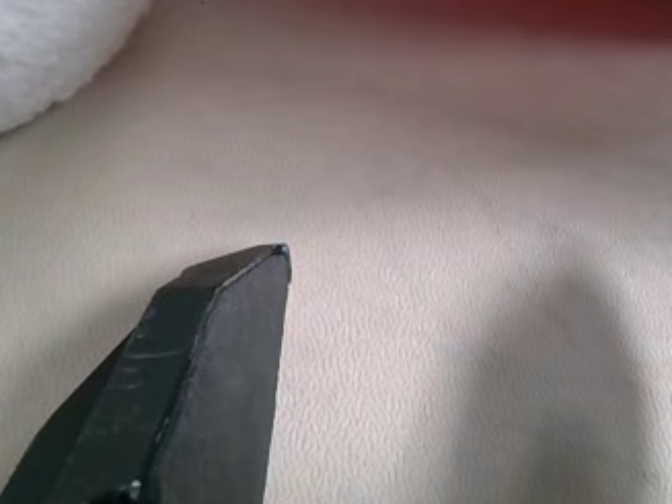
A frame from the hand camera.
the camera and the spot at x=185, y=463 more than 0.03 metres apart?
yes
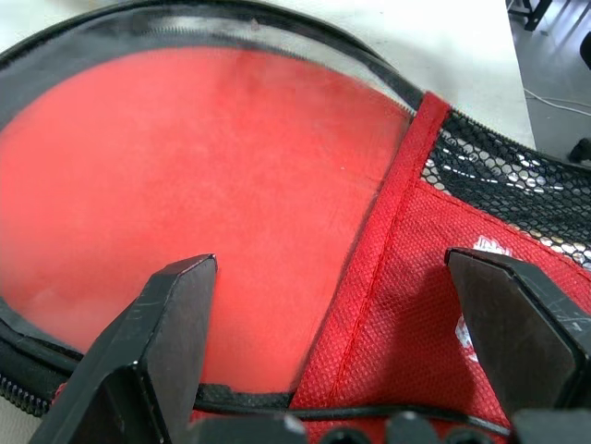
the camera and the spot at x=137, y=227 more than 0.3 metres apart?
no
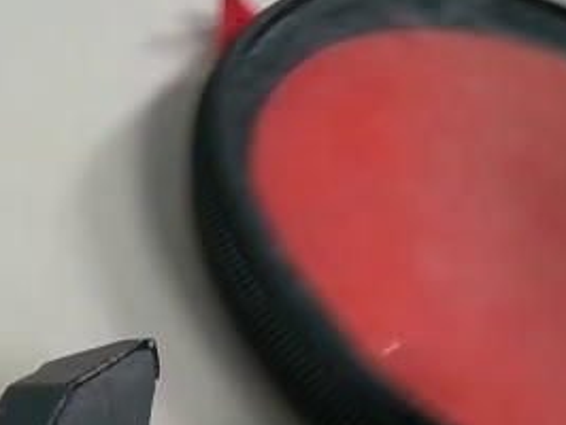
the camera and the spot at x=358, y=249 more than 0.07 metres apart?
yes
